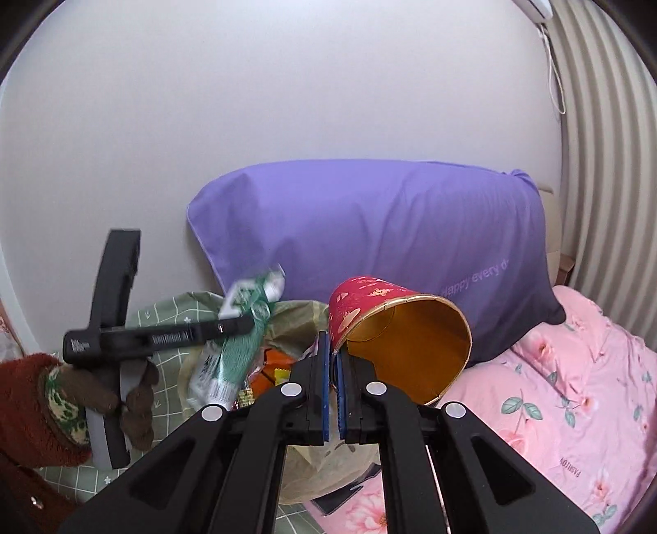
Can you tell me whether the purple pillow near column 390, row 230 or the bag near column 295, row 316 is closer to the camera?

The bag

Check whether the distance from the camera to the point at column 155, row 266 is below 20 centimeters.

No

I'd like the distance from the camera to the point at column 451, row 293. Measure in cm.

53.5 centimeters

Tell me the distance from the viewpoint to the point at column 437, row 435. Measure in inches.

2.4 inches

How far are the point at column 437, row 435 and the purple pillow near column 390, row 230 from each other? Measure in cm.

39.5 centimeters

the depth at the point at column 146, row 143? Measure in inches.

12.9 inches

